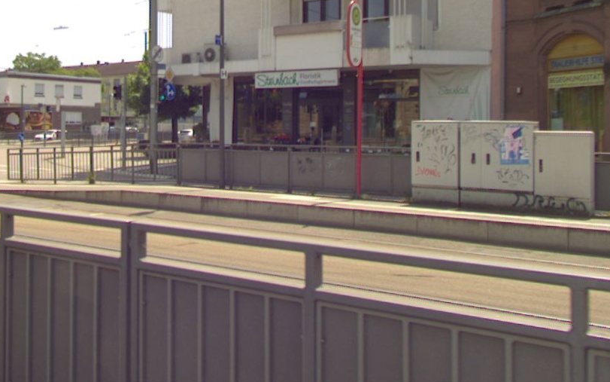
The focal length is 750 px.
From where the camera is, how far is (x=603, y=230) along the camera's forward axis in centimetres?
1057

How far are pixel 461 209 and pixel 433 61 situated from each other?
13270 millimetres

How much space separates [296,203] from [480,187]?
9.87 feet

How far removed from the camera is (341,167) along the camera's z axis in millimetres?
14786

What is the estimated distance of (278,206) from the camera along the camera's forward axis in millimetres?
12078

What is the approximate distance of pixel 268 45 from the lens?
24578 millimetres

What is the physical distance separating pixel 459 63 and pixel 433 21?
1480 mm

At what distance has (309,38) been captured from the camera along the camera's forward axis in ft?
78.2

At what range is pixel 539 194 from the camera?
1274 cm

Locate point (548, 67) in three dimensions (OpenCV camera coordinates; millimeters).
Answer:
(6625, -3406, 22454)

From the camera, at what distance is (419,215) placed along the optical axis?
453 inches

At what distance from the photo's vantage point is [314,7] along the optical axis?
924 inches

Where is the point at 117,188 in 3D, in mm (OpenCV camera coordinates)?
(-3513, -5, 13868)

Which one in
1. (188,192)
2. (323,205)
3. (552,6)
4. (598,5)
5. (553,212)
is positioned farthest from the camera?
(552,6)

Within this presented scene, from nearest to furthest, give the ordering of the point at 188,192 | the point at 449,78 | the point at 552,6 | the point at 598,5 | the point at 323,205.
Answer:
the point at 323,205, the point at 188,192, the point at 598,5, the point at 552,6, the point at 449,78

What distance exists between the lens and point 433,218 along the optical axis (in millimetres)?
11298

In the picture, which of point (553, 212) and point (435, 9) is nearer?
point (553, 212)

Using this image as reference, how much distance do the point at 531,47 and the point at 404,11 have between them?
360 cm

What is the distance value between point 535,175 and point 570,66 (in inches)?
397

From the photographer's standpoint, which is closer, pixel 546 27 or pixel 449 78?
pixel 546 27

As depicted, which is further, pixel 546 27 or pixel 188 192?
pixel 546 27

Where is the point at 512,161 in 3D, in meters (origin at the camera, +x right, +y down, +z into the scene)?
(3.21, -0.50, 12.90)

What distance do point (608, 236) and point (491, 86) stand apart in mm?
13299
